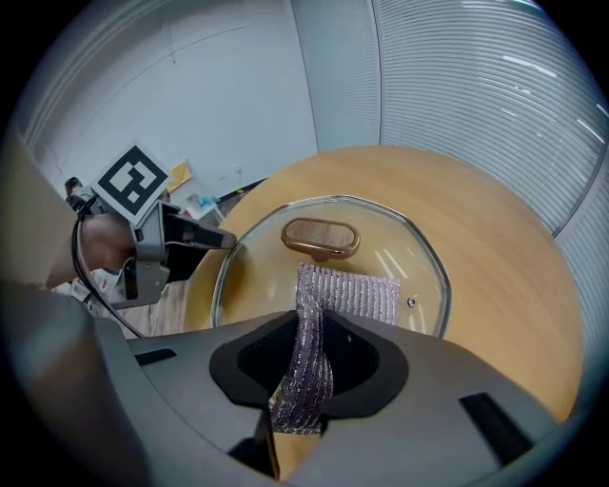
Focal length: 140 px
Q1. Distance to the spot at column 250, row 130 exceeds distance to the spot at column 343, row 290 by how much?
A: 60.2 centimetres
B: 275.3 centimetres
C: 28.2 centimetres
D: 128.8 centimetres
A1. D

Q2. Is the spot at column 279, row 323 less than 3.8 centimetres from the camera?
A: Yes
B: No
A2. B

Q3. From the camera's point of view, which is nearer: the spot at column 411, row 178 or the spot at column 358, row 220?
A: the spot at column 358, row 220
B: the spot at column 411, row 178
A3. A

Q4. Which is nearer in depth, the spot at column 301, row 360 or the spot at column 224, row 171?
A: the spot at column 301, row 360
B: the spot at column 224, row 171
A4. A

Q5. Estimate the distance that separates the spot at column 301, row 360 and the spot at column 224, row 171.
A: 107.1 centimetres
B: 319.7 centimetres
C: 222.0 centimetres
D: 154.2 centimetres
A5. C

